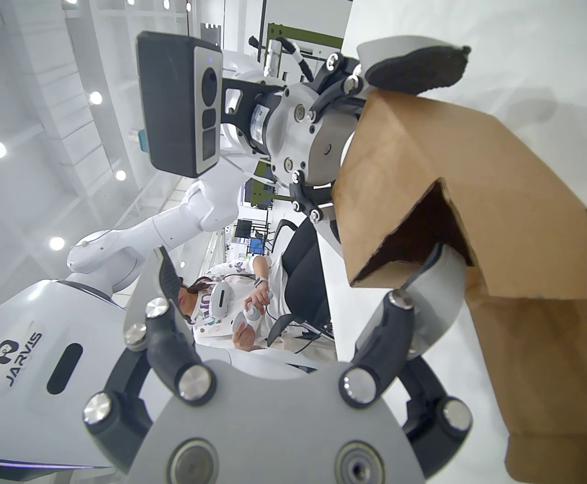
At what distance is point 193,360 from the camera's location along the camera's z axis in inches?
2.50

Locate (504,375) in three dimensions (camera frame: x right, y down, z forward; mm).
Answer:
(111, 76, 99)

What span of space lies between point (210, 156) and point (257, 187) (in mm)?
872

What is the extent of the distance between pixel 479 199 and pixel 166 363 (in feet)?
0.367

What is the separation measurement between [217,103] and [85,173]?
5.331 metres

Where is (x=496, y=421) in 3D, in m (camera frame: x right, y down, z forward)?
(0.111, 0.104, 0.099)

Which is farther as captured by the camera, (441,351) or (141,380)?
(441,351)

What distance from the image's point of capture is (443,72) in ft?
0.323

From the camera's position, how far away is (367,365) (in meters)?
0.060

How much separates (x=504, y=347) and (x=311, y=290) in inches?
26.43

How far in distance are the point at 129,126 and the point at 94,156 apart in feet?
3.164

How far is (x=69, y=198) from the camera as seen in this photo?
145.86 inches

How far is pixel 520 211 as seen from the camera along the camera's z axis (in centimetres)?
7.0

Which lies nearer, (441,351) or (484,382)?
(484,382)

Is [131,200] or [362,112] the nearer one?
[362,112]

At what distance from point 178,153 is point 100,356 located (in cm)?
38.8

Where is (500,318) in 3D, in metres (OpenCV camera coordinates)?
(0.112, 0.048, 0.106)

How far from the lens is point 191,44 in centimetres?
9.0

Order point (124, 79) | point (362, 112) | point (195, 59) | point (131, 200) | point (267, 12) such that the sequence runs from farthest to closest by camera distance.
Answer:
point (131, 200), point (124, 79), point (267, 12), point (362, 112), point (195, 59)

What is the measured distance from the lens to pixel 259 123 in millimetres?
181

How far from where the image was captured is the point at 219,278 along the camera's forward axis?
3.350 ft

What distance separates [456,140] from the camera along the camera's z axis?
87mm

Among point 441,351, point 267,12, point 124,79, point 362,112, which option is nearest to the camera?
point 362,112
